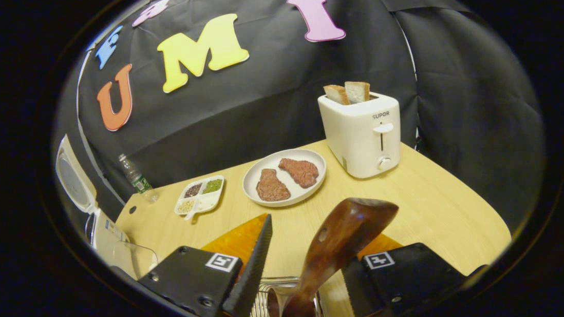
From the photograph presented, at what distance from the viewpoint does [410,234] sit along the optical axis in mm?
166

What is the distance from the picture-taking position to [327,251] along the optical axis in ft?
0.236

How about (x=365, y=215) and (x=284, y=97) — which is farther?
(x=284, y=97)

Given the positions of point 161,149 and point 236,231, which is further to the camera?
point 161,149

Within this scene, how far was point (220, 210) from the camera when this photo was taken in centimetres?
36.0

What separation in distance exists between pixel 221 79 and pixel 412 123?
2.990 ft

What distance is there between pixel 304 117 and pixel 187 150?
48.9 cm

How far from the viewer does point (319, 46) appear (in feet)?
1.537

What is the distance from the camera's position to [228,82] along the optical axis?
1.677ft

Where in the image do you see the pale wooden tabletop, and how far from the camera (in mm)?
(430, 204), 187 mm

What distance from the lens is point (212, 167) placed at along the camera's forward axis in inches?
25.20

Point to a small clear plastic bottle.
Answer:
(134, 178)

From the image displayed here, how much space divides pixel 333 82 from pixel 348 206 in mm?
607

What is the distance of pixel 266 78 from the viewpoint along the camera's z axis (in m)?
0.515

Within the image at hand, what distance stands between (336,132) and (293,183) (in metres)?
0.161

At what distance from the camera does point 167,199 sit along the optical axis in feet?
1.519

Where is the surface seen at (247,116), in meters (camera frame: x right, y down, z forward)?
(-0.127, -0.168, 0.569)

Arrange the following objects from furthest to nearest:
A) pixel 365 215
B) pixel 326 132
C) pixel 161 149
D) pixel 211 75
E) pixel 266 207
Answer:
pixel 161 149 > pixel 211 75 > pixel 326 132 > pixel 266 207 > pixel 365 215

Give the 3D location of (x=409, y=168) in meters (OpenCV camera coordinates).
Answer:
(0.273, 0.028, 0.280)

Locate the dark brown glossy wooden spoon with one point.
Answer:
(330, 256)
